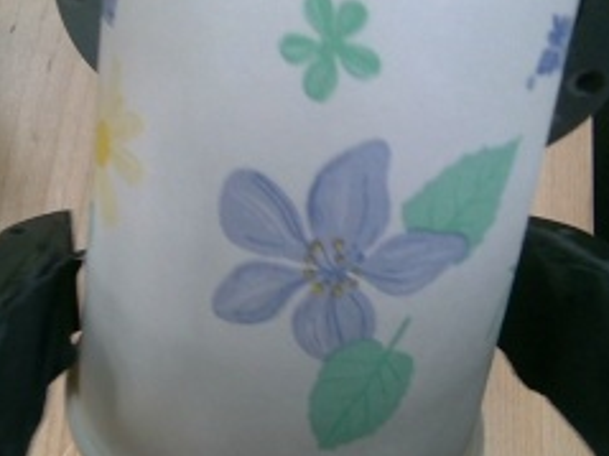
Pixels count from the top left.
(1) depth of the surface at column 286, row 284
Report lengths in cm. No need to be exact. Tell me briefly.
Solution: Along the camera's viewing axis, the surface at column 286, row 284 is 6 cm out.
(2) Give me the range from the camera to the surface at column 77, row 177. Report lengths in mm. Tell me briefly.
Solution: In camera coordinates, the surface at column 77, row 177 has a depth of 173 mm.
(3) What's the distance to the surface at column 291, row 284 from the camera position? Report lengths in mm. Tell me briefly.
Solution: From the lens, the surface at column 291, row 284 is about 62 mm away.
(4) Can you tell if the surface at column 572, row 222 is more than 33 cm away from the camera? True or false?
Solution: False.
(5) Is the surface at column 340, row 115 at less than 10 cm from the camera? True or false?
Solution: True.
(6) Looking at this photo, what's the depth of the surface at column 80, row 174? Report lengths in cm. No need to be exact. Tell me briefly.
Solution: The distance between the lens and the surface at column 80, row 174 is 17 cm.
